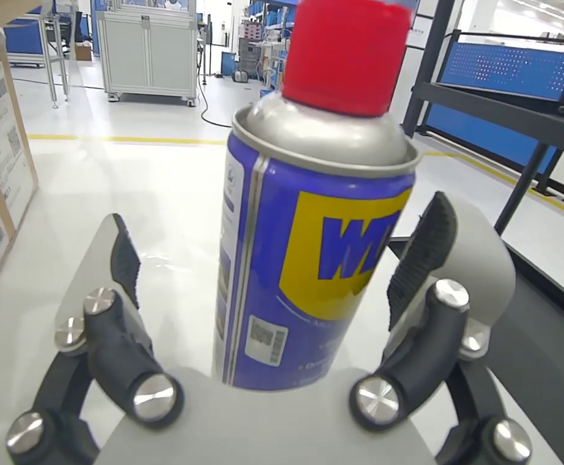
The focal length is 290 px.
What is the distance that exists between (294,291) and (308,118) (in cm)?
5.7

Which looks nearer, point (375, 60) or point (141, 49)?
point (375, 60)

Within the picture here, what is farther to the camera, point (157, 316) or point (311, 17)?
point (157, 316)

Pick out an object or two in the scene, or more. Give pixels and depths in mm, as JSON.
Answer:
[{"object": "red cap", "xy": [347, 52], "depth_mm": 72}]

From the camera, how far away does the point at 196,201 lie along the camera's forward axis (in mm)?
337

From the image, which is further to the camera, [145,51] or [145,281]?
[145,51]

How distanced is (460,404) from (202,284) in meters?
0.20

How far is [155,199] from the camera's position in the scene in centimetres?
32.7

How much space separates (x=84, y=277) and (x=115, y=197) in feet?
0.89

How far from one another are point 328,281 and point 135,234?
0.24 m

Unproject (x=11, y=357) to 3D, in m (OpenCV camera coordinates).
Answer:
(-0.166, 0.077, 0.174)

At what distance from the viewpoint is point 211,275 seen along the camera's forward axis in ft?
0.82

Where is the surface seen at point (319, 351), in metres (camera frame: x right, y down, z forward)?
(0.014, 0.047, 0.121)

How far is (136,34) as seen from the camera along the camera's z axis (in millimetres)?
2869

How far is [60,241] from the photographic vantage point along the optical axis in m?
0.26

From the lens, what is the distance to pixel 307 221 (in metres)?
0.09

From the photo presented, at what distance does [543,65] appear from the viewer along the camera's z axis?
2.08 meters

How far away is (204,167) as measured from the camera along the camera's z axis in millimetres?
410
